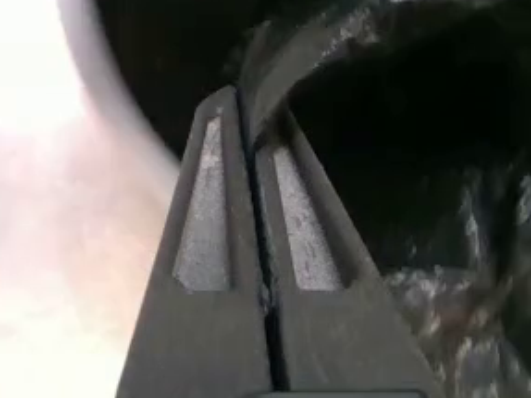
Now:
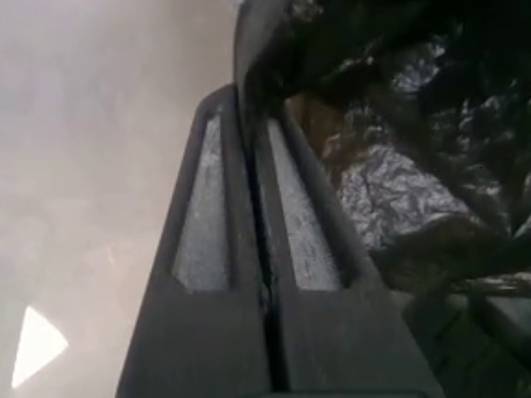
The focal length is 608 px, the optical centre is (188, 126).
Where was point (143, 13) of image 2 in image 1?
[107, 153]
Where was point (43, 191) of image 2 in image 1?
[15, 318]
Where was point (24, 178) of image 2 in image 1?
out of view
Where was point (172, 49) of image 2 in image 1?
[134, 183]
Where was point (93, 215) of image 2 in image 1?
[62, 339]
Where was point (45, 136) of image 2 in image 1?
[18, 265]
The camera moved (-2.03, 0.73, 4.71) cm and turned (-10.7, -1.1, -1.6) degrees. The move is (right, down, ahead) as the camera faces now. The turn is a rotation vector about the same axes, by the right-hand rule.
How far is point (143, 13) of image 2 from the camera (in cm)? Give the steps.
Match in image 1: (107, 153)
Lens distortion: small
With the camera's turn undone = (107, 153) rotated by (10.7, 1.1, 1.6) degrees = (119, 37)
Disparity in x = 119 - 143 = -24 px
Pixels from centre = 119 - 188 = -69 px
Depth = (focal length * move right - pixels from centre * move ahead) / disparity = (608 * (-2.03) - (-69) * 4.71) / (-24) = (-1234.24 - (-324.99)) / (-24) = -909.25 / (-24) = 37.9 cm
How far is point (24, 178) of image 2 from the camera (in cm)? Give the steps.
Match in image 1: out of view, so can't triangulate
Estimated depth ≈ 38.3 cm
